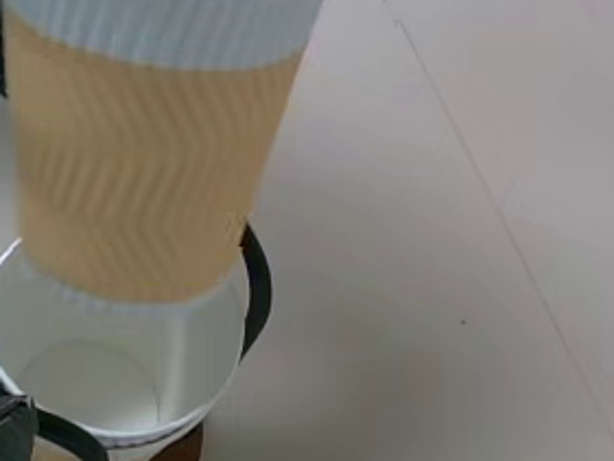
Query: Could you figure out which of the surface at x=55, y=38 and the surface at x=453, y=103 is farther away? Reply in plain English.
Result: I think the surface at x=453, y=103.
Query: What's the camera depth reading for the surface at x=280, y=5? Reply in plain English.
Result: I'd say 16.8 centimetres.
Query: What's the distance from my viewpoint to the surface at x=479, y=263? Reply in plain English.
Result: The depth is 43.5 centimetres.
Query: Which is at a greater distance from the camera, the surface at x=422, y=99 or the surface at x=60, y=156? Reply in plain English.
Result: Probably the surface at x=422, y=99.
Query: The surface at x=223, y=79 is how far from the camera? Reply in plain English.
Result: Roughly 17.5 centimetres.
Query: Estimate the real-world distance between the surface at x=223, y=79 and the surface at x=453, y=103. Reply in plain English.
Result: That's roughly 33.3 centimetres.
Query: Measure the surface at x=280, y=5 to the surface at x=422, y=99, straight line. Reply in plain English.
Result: Best guess: 32.5 centimetres.
